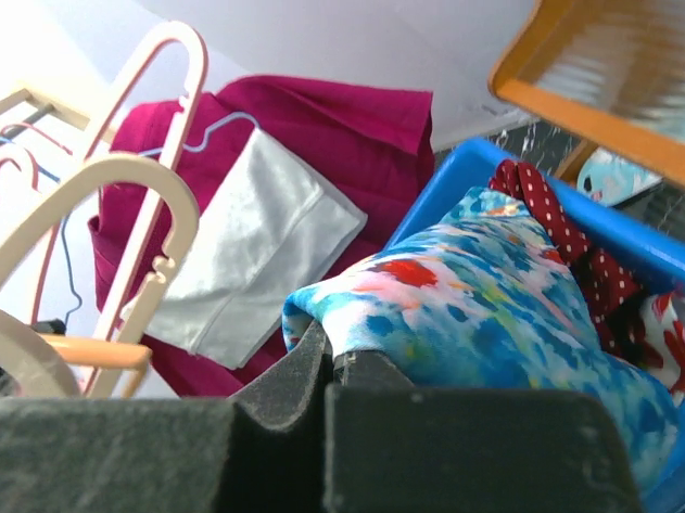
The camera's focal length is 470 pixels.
(1) What distance separates the spot at pixel (559,471) from the camera? Round it.
Solution: 3 cm
(2) What distance separates the spot at pixel (37,202) from the camera? Round it.
Solution: 28 cm
(3) What distance separates the spot at pixel (396,213) from the camera? Round it.
Solution: 61 cm
(4) What distance separates the spot at pixel (279,22) from the camera? Round it.
Solution: 77 cm
(5) What distance separates the spot at pixel (339,203) from the camera? Round it.
Solution: 58 cm
